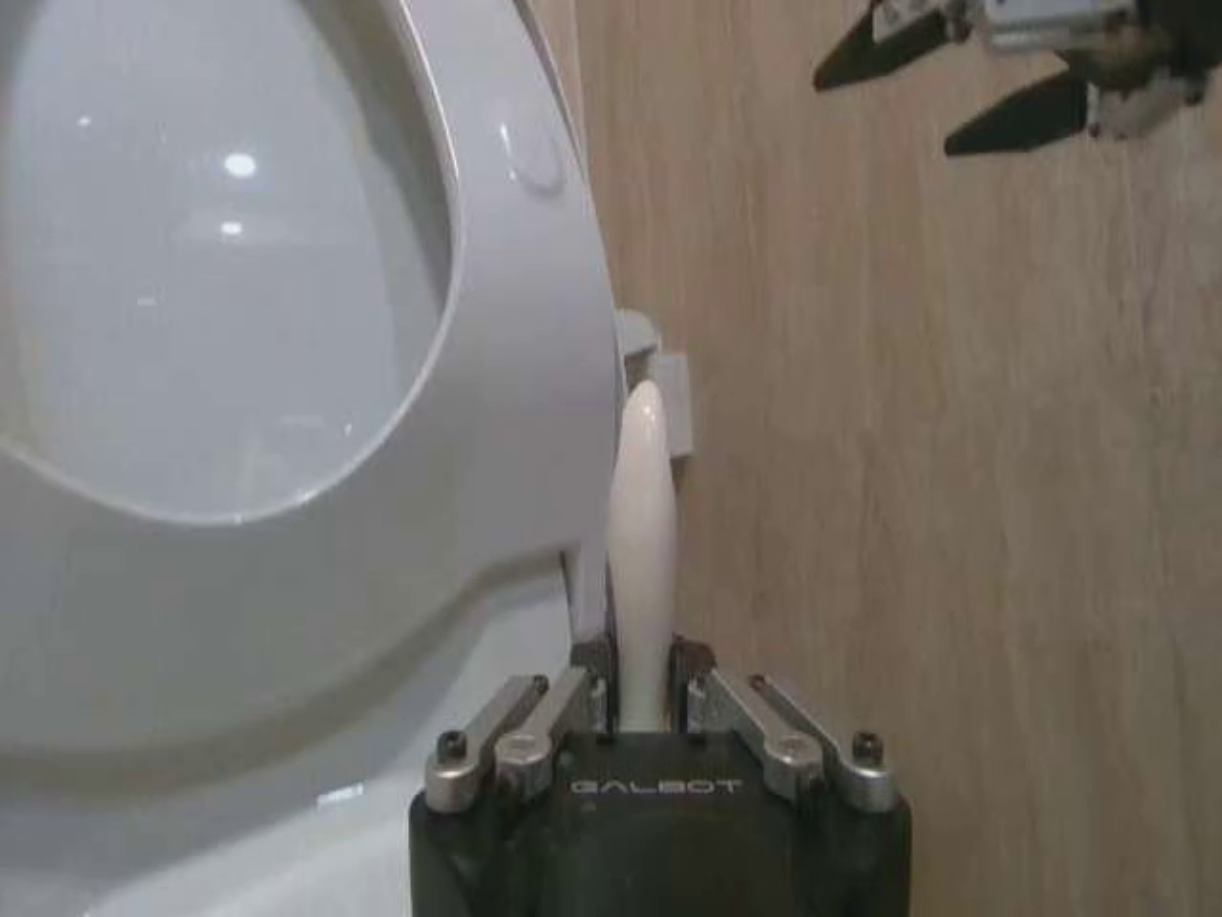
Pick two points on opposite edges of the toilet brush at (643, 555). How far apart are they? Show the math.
True size ≈ 2.0 cm
Opposite edges: (608, 555), (674, 555)
Size in pixels = 674 - 608 = 66 px
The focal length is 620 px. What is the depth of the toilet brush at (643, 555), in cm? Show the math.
Depth = focal length · true size / size in pixels = 620 · 2.0 / 66 = 18.8 cm
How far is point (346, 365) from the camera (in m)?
0.33
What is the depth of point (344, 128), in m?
0.35
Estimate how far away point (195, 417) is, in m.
0.28
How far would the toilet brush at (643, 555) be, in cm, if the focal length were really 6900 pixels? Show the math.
Depth = focal length · true size / size in pixels = 6900 · 2.0 / 66 = 209.1 cm
